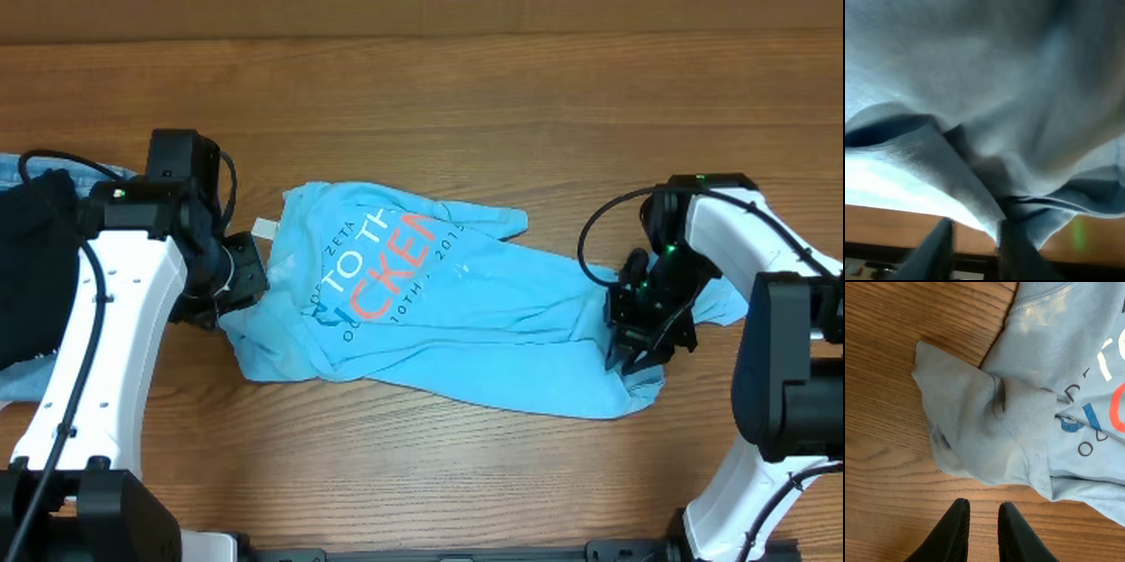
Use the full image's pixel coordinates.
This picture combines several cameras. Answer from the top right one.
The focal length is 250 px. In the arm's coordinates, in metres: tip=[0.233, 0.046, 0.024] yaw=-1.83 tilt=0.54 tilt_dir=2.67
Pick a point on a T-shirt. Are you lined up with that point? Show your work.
T-shirt: at (961, 93)
Going straight down, the gripper lands at: (983, 172)
Gap right in the image: about -0.009 m
Gap up in the image: about 0.040 m
Image right, in the arm's axes = (cos(yaw), sin(yaw)) = (cos(-1.83), sin(-1.83)) = (-0.256, -0.967)
Image up, in the arm's axes = (-sin(yaw), cos(yaw)) = (0.967, -0.256)
Move = gap right * image right + gap up * image up = -0.009 * (-0.256, -0.967) + 0.040 * (0.967, -0.256) = (0.041, -0.002) m
Goal = tip + move = (0.233, 0.046) + (0.041, -0.002) = (0.274, 0.044) m
Length of the move = sqrt(0.041^2 + (-0.002)^2) = 0.041 m
Lined up (within 0.02 m)? 0.041 >= 0.02, so no
